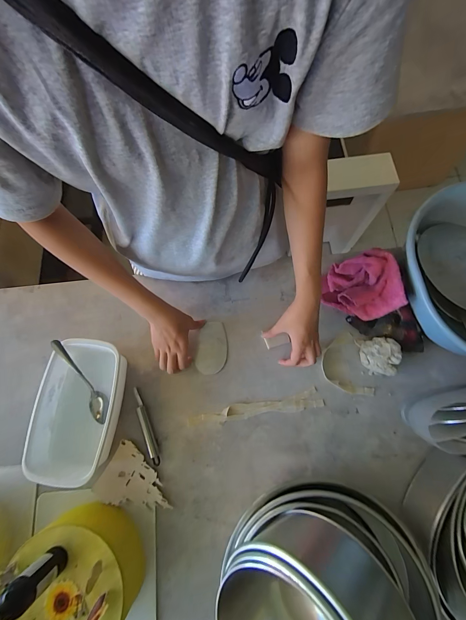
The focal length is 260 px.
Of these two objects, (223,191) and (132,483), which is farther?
(132,483)

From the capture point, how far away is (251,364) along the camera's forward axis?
509 mm

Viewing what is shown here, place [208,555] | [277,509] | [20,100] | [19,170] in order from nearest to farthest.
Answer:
1. [20,100]
2. [19,170]
3. [277,509]
4. [208,555]

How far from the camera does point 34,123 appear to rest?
0.183 meters

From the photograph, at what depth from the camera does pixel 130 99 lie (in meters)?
0.187

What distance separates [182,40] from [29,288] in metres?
0.587

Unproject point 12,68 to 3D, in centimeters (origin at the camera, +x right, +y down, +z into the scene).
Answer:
(-13.3, -14.6, 15.9)

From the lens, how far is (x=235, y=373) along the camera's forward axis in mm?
506

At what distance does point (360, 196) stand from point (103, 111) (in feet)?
2.755

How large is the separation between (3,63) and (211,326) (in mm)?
429

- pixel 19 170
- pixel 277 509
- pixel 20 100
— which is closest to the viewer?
pixel 20 100

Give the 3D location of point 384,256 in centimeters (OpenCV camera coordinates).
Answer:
(27.4, -9.6, 47.6)

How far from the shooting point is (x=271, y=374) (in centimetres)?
50.3

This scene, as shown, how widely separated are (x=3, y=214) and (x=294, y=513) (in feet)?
1.550

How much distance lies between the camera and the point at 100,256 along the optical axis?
0.391 metres

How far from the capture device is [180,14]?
0.477ft

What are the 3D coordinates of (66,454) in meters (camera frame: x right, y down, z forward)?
(-0.316, 0.275, 0.499)

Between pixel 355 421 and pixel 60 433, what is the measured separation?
1.776 feet

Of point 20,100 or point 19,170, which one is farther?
point 19,170

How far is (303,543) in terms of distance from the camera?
306 millimetres

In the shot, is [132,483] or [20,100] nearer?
[20,100]

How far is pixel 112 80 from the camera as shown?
17.3 cm

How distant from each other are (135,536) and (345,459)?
37.9 centimetres
